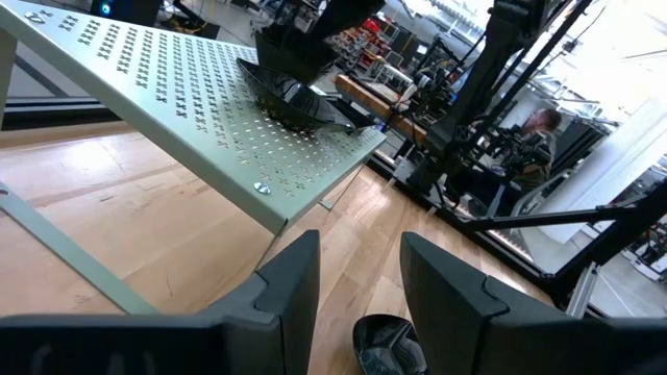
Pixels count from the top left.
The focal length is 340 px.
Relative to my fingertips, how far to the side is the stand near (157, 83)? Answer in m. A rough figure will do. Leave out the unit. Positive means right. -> -0.13
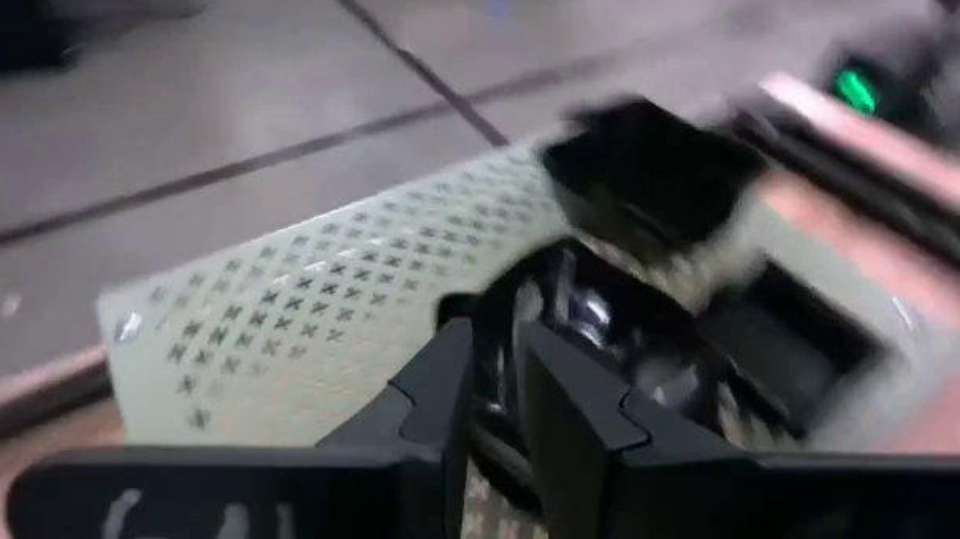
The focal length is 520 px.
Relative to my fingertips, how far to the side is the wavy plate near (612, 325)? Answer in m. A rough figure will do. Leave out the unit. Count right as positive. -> +0.05
